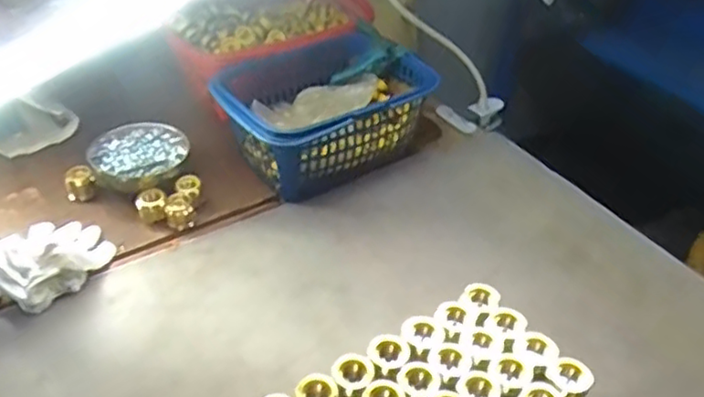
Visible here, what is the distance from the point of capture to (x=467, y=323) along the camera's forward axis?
0.535 m

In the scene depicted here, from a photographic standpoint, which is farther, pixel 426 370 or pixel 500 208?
pixel 500 208

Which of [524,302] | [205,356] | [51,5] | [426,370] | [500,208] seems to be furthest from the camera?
[51,5]

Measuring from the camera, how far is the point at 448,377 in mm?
503

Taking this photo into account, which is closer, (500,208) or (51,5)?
(500,208)

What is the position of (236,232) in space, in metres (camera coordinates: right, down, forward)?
(-0.127, 0.038, 0.724)

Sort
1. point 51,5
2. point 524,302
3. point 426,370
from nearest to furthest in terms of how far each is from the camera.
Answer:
point 426,370
point 524,302
point 51,5

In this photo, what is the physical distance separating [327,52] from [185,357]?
0.448 m

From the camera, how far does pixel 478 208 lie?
0.744m

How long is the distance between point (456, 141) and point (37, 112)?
51.0 centimetres

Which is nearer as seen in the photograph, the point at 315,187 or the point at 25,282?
the point at 25,282

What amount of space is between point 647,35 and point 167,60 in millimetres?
908

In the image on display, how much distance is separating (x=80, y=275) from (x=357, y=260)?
274 millimetres

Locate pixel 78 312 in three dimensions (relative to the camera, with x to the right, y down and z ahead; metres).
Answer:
(-0.259, 0.107, 0.621)

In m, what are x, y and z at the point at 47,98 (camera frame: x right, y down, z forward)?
(-0.334, -0.110, 0.718)

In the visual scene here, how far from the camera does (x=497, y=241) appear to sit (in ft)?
2.325

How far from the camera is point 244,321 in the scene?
2.013 feet

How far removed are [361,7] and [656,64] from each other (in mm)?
682

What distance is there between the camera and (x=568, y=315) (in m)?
0.644

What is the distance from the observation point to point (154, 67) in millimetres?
804

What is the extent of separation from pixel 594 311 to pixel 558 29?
84.1cm

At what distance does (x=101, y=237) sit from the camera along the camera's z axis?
0.701 m

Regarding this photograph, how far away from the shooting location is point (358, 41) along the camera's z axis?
2.883 ft
